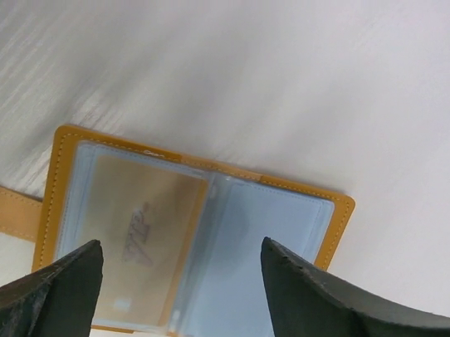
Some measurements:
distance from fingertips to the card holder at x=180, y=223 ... 1.8 cm
